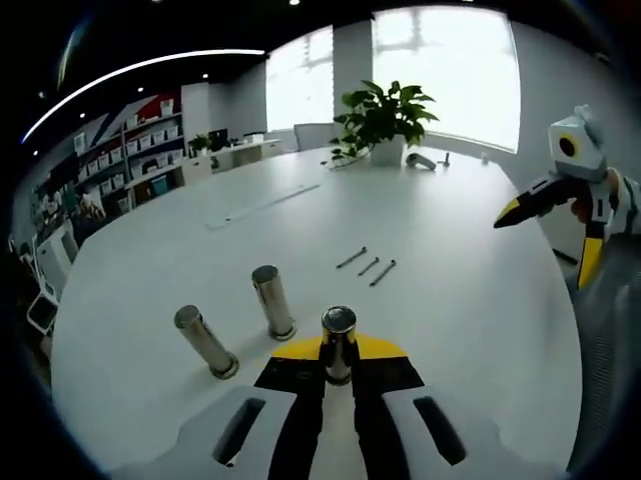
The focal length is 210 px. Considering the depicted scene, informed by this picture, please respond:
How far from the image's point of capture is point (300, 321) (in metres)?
0.179

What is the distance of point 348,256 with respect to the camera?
0.863 ft

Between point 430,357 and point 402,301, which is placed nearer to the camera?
point 430,357

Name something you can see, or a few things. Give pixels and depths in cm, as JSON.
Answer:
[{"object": "potted plant", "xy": [385, 120], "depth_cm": 68.9}]

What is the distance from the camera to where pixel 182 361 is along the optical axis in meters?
0.129

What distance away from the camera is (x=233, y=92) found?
391.9 centimetres

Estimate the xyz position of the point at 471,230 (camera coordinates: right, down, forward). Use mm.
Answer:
(237, -25, 316)

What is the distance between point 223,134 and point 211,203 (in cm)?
339.3

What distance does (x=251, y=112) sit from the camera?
385.9 cm

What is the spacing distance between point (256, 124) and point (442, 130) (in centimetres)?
381.9

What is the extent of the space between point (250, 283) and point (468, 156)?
182.3 cm

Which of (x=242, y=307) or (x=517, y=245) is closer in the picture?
(x=242, y=307)

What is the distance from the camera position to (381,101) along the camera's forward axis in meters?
0.684

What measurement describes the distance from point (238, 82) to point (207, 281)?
19.067 ft

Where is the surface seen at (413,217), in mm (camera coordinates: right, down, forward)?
(138, -49, 359)

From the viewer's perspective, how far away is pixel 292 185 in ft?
1.757

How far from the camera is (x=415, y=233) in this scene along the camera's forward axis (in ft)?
1.015

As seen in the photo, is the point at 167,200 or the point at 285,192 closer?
the point at 285,192
